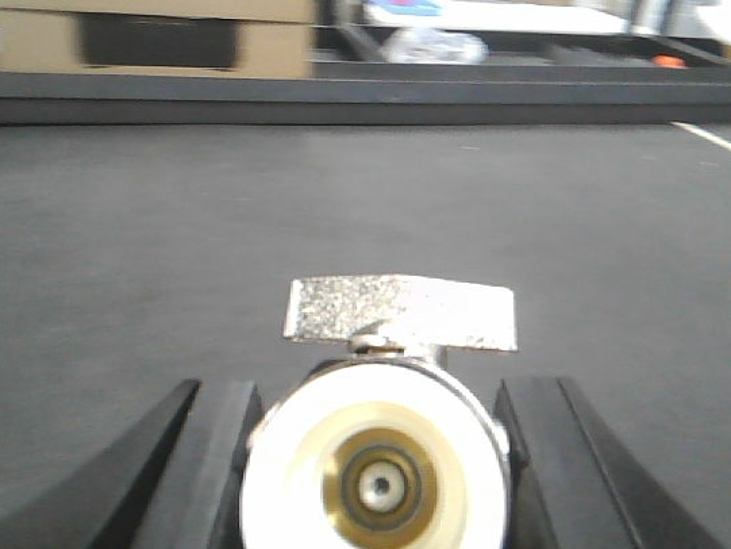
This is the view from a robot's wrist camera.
Question: how far away is the valve at column 376, row 478 from the camera in this shot
Tell me briefly.
Answer: About 10.7 cm.

Question: is the flat silver handle at column 399, row 313 behind the dark grey conveyor at column 154, row 246 depth-wise
Answer: No.

Question: distance camera the point at column 506, row 95
Answer in a sentence.
Answer: That's 118.6 cm.

Question: Which is more close to camera, the point at column 569, row 272 or the point at column 220, row 317? Answer in a sentence.
Answer: It's the point at column 220, row 317.

